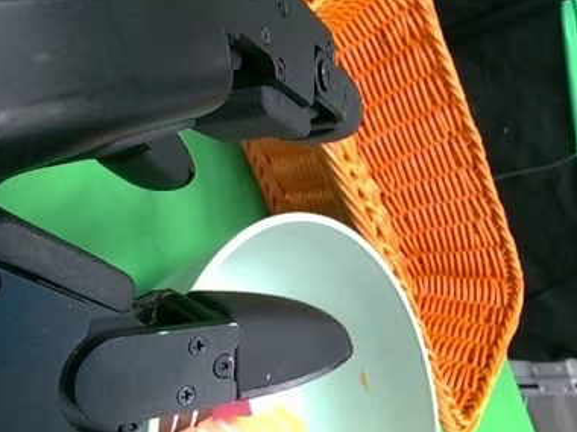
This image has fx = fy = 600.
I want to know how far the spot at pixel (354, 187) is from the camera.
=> 32.3 centimetres from the camera.
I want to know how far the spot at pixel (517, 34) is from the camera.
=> 83.7 centimetres from the camera.
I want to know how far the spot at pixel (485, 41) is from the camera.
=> 86.0 centimetres from the camera.
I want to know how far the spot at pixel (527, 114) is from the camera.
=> 87.6 centimetres from the camera.
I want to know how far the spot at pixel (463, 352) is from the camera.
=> 44.3 centimetres from the camera.
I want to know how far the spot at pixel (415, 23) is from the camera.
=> 45.6 centimetres from the camera.
